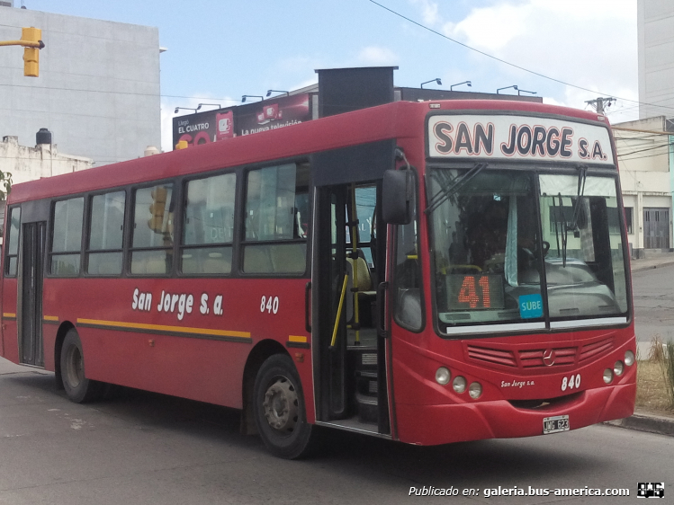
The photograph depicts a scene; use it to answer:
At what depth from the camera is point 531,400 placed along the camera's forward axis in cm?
710

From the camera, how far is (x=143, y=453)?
880cm

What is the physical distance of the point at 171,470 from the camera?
7966mm

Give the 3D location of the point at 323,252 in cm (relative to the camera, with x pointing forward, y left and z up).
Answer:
(797, 12, 0)

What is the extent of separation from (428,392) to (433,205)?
4.68 feet

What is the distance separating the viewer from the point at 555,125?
7546mm

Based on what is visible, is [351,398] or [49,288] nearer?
[351,398]

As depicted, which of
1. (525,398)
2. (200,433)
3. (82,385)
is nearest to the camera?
(525,398)

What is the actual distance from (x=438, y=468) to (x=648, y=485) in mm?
1720

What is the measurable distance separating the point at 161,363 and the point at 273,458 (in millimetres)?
2450

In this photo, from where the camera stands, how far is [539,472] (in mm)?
7538

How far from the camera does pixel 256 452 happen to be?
874 cm

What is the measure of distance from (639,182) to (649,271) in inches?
384

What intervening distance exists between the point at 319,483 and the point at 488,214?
8.37 feet

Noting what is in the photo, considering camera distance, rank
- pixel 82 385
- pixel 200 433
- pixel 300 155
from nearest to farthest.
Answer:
pixel 300 155, pixel 200 433, pixel 82 385

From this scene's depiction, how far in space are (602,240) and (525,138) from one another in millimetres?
1140

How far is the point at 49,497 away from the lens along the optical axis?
7068 mm

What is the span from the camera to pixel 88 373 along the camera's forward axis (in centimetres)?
1205

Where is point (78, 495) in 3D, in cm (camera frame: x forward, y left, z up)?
(711, 202, -190)

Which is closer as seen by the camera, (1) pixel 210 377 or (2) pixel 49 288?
(1) pixel 210 377

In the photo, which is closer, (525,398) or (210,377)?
(525,398)

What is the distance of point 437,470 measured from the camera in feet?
25.3

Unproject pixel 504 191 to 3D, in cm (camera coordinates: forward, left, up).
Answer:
(724, -133, 48)
